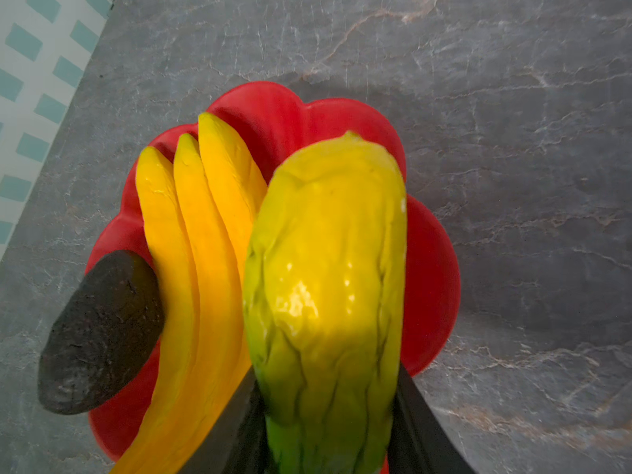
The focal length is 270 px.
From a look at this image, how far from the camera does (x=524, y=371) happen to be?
15.0 cm

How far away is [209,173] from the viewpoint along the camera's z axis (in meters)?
0.184

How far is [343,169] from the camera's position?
0.067 m

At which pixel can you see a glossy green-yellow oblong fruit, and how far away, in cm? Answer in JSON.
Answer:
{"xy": [324, 287], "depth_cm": 6.2}

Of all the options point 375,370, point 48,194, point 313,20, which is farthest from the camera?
point 48,194

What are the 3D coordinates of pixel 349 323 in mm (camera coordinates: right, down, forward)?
(8, 19, 63)

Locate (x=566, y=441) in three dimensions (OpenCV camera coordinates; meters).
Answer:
(0.133, 0.102, 0.139)

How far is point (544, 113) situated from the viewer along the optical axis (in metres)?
0.169

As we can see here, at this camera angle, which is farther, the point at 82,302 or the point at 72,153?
the point at 72,153

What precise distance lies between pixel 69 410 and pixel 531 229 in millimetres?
282

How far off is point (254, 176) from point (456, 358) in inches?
6.65

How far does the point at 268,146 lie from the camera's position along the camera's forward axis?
0.206 m

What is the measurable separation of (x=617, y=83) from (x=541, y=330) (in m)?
0.155

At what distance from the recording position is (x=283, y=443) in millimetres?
70

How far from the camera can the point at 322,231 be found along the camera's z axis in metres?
0.062

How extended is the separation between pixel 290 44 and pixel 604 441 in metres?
0.345

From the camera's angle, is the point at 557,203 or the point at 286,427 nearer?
the point at 286,427

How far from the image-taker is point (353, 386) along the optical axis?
0.214 feet
